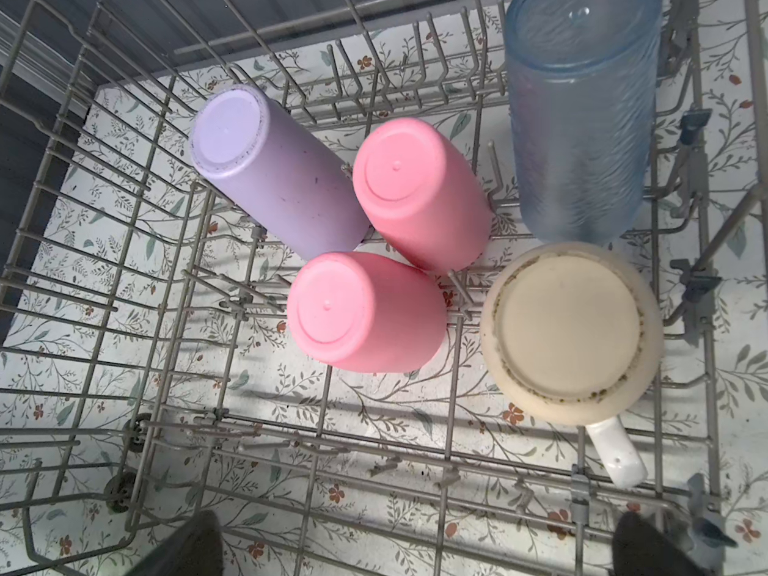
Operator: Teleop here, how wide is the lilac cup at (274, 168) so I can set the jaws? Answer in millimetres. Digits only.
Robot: 67
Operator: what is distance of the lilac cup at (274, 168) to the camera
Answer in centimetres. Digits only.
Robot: 25.9
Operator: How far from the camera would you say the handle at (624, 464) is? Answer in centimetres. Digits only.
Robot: 20.3
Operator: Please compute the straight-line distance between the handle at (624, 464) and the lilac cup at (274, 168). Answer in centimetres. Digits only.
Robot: 25.2
